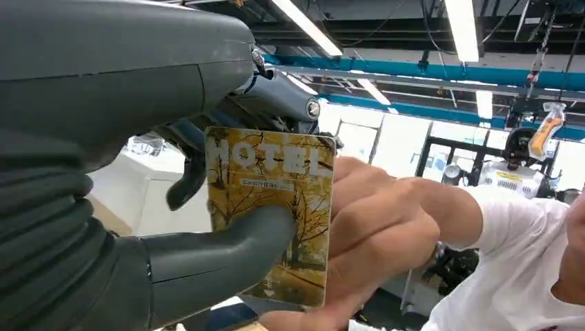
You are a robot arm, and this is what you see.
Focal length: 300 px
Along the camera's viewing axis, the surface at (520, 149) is 4.6 feet out.
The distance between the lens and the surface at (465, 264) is 5.1 feet.
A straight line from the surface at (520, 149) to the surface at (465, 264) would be 2.1 feet long.
